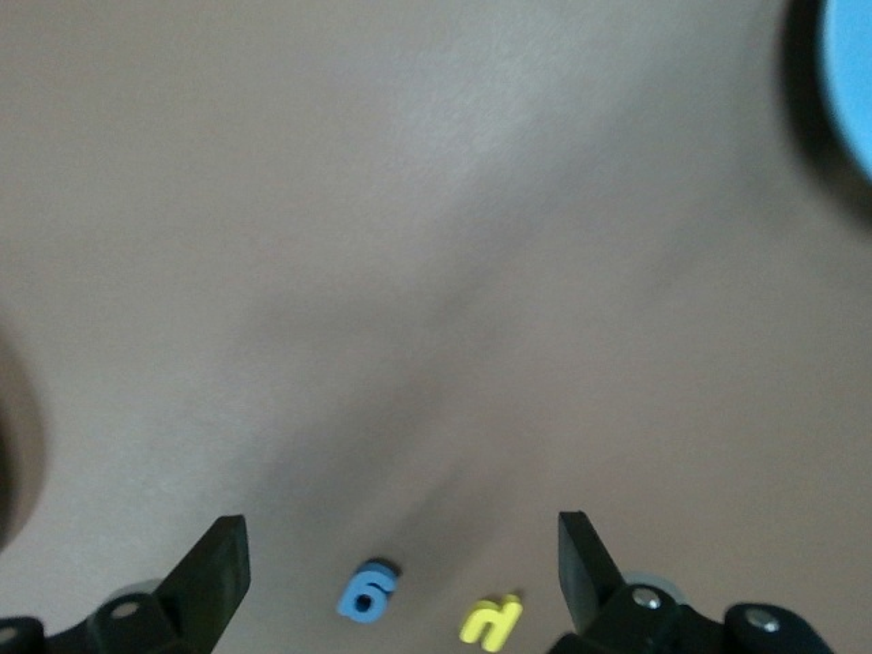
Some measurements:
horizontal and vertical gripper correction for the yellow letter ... Right: 41 mm, then down: 116 mm.
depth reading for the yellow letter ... 291 mm.
